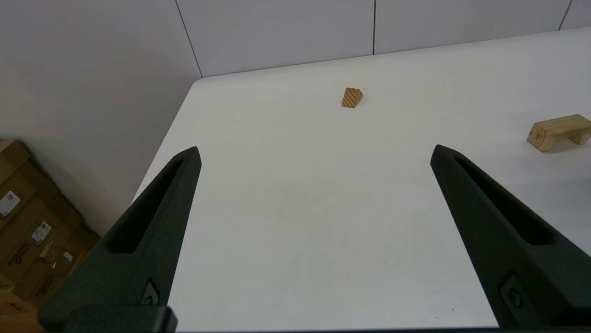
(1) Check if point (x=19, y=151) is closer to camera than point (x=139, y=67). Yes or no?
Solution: No
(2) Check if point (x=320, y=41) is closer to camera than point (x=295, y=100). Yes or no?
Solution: No
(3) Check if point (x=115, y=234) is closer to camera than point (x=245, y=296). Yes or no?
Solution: Yes
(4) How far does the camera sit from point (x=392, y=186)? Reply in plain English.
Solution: The depth of point (x=392, y=186) is 0.388 m.
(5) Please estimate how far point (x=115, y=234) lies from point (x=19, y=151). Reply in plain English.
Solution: The vector from point (x=115, y=234) to point (x=19, y=151) has a length of 1.130 m.
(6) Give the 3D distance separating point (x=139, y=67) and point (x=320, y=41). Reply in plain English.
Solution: The vector from point (x=139, y=67) to point (x=320, y=41) has a length of 0.422 m.
